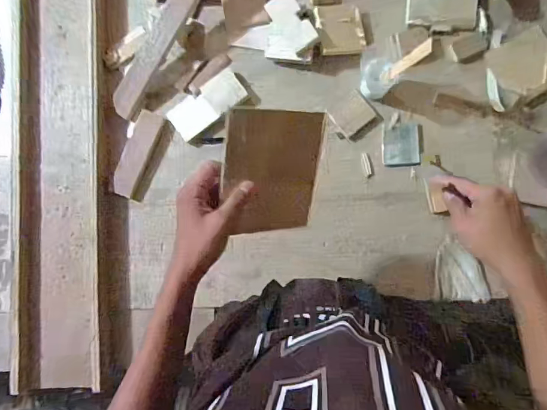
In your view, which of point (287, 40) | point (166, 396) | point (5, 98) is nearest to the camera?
point (166, 396)

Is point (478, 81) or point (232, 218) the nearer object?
point (232, 218)

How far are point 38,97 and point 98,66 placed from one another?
0.422ft

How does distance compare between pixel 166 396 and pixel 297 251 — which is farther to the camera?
pixel 297 251

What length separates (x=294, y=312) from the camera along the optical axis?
0.45 m

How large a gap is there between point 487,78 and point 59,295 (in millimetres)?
856

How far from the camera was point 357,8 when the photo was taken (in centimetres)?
70.9

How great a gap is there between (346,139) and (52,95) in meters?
0.55

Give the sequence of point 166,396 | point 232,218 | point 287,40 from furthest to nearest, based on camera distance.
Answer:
1. point 287,40
2. point 232,218
3. point 166,396

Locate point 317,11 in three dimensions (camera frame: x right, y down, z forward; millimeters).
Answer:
(76, -335, 671)

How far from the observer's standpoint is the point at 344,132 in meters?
0.69

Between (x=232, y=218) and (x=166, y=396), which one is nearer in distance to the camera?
(x=166, y=396)

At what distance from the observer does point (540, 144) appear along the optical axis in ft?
2.21

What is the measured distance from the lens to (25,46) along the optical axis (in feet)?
2.40

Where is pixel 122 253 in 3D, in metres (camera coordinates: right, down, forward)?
(-0.274, 0.088, 0.713)

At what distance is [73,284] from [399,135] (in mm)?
637

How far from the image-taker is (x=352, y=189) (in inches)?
27.16

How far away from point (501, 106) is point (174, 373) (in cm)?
66.2

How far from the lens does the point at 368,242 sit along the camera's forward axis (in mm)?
685

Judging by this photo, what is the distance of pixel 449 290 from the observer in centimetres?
67.2

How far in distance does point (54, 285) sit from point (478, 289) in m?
0.74

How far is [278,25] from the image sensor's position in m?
0.67

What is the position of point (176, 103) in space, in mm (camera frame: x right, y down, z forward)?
(-179, -186, 716)
